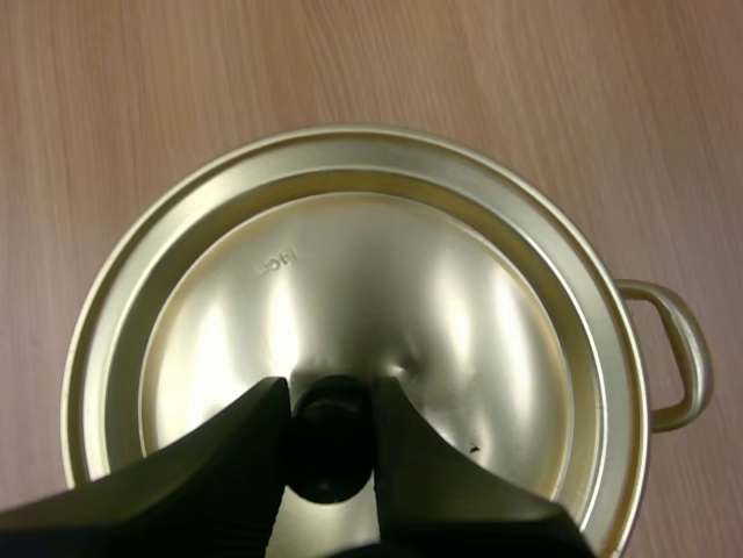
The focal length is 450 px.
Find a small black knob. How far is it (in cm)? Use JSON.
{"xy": [331, 459], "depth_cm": 11.3}
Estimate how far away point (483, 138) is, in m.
0.259
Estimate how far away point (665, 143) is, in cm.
24.7
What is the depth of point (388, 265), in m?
0.145
